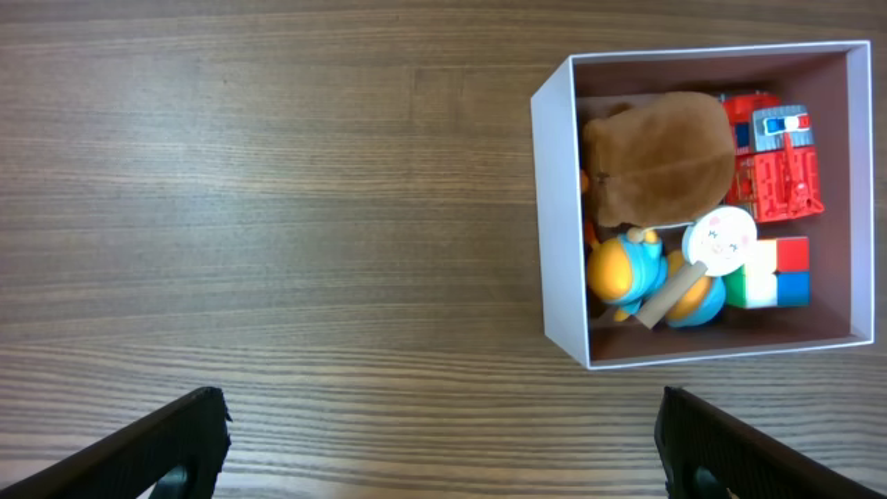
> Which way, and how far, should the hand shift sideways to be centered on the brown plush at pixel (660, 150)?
right by 0.138m
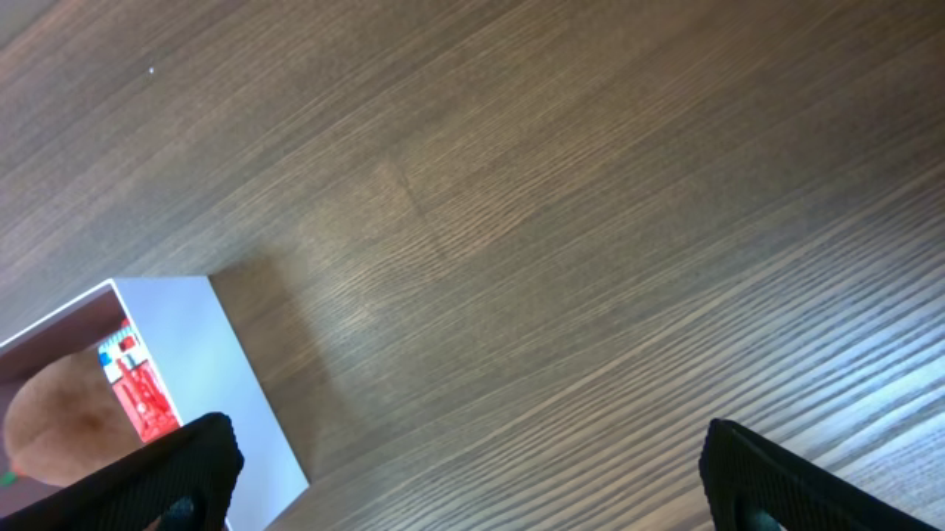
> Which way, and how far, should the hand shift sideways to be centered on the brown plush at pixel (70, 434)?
left by 0.270m
